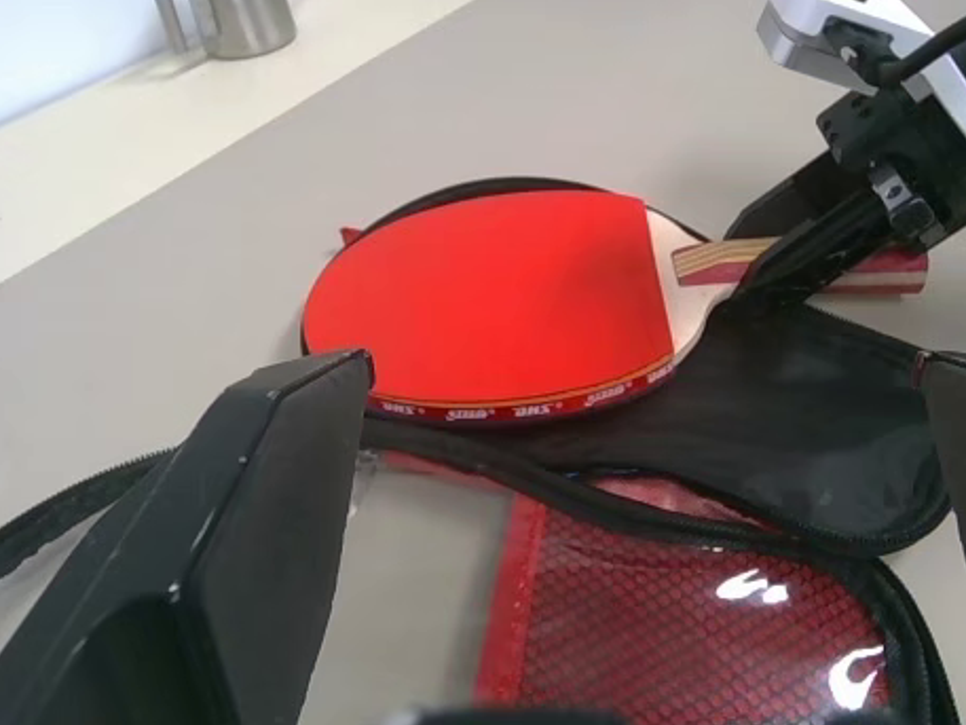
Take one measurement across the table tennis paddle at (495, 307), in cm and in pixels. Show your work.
Real size: about 16.8 cm
Edges: (302, 319), (728, 294)
Size in the image = sqrt((728 - 302)^2 + (319 - 294)^2) = 427 px
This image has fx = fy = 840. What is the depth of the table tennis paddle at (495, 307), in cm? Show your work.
Depth = focal length * real size / size in the image = 840 * 16.8 / 427 = 33.0 cm
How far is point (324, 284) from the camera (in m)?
0.35
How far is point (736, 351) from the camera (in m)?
0.31
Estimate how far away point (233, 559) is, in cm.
6.5
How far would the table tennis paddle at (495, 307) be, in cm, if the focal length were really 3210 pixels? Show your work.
Depth = focal length * real size / size in the image = 3210 * 16.8 / 427 = 126.3 cm
